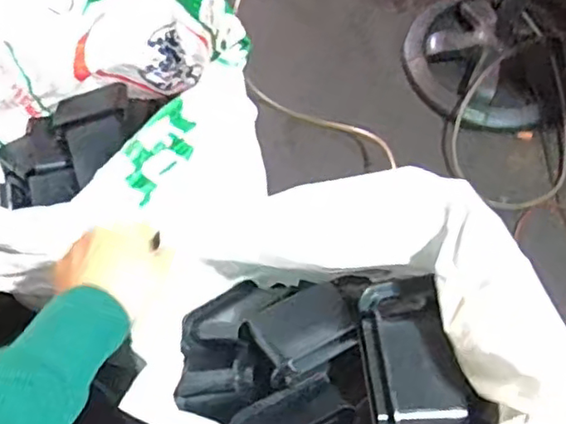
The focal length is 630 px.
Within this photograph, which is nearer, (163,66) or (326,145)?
(163,66)

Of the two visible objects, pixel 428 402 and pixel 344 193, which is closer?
pixel 428 402

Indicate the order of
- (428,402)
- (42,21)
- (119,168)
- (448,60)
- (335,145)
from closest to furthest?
(428,402) → (119,168) → (42,21) → (335,145) → (448,60)

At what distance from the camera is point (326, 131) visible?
50.18 inches

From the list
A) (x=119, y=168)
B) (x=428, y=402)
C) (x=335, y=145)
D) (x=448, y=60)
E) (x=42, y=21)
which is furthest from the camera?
(x=448, y=60)

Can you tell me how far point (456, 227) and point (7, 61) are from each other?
580mm

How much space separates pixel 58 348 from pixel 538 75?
1.363 meters

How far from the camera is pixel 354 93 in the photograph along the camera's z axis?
1.464 m

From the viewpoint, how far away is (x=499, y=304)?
0.511 m

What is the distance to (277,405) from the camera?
0.601 m

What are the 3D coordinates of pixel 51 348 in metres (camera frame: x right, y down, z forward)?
(-0.147, 0.087, 0.397)

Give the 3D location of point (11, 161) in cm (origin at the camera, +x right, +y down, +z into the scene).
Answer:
(-38.6, -7.1, 90.6)

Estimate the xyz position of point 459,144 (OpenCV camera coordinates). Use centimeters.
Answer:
(36.8, -14.0, 130.7)

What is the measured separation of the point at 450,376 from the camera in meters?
0.565

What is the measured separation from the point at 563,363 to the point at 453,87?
3.281 feet

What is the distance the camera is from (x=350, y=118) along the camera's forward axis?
144.3 cm

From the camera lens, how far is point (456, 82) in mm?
1373

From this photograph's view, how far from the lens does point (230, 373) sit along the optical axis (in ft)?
1.972

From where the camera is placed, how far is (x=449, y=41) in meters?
1.419

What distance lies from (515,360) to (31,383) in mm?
354

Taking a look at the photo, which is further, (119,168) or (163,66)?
(163,66)

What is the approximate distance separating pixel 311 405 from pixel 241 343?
3.59 inches

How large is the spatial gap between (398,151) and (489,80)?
0.783 feet
